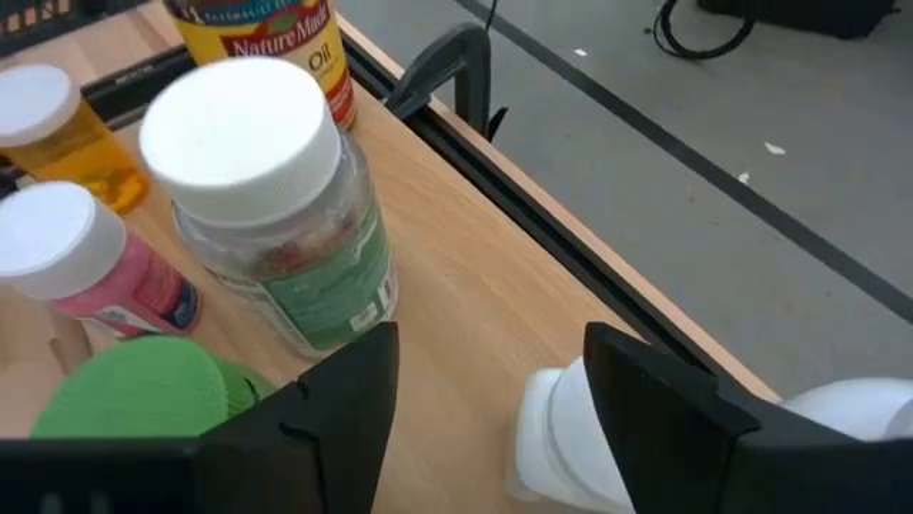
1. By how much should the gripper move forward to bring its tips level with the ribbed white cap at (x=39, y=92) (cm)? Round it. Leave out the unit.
12
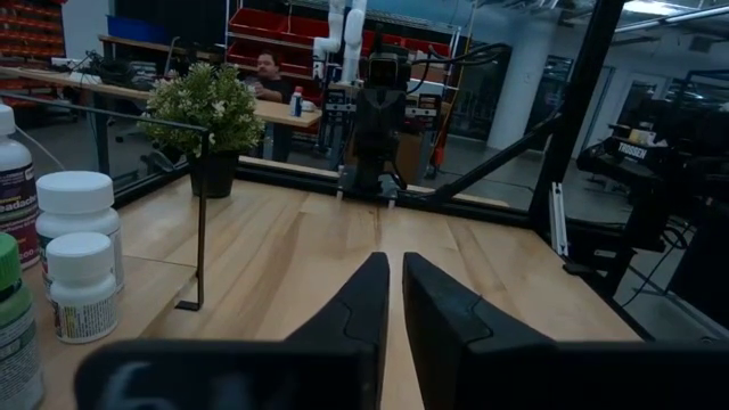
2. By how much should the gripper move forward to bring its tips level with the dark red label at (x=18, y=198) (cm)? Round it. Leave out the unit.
17
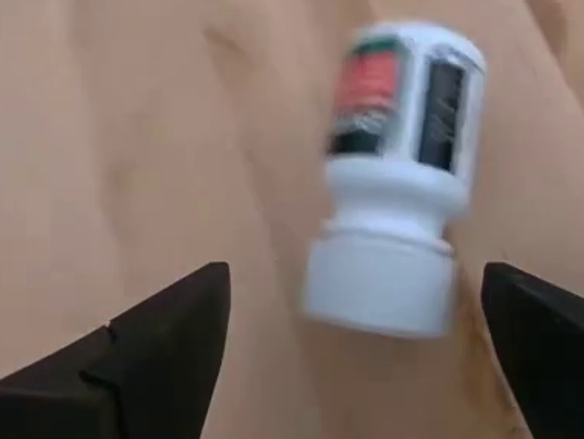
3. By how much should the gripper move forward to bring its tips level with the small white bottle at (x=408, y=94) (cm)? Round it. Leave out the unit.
1
